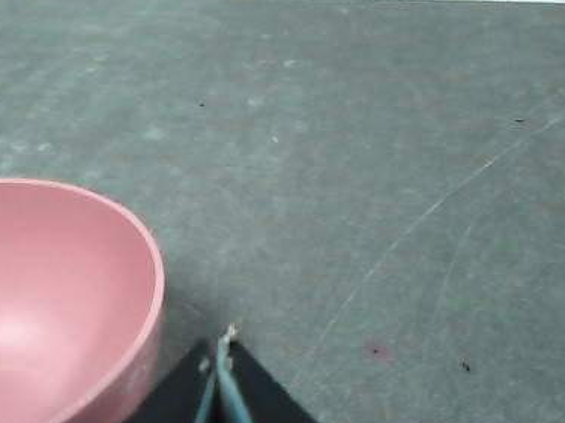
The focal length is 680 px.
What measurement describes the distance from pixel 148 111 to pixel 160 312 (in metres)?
0.32

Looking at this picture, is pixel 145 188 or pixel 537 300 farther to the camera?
pixel 145 188

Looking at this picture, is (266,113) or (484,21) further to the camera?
(484,21)

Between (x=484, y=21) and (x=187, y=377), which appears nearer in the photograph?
(x=187, y=377)

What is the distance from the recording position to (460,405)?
0.28 metres

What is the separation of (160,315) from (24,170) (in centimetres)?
25.6

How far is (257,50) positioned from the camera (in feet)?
2.00

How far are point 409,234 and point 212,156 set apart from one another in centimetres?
14.1

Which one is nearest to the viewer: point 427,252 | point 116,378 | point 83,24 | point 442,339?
point 116,378

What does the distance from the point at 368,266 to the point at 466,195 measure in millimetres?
93

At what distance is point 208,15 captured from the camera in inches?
27.27

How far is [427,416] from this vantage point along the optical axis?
0.27 metres

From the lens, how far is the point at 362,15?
0.69m

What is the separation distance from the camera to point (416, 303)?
327 mm

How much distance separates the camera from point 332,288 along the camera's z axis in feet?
1.10

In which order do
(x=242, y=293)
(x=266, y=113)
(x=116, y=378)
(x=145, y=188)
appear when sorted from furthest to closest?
(x=266, y=113) → (x=145, y=188) → (x=242, y=293) → (x=116, y=378)

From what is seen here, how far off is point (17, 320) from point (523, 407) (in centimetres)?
21.1

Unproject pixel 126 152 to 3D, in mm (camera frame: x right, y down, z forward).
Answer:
(-104, -40, 446)

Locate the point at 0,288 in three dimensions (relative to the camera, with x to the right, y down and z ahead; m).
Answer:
(-0.121, 0.033, 0.281)

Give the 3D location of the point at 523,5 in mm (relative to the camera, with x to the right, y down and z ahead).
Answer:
(242, -209, 719)

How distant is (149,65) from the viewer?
1.896 feet

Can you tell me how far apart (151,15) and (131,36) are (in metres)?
0.07

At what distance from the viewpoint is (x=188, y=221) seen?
379 millimetres
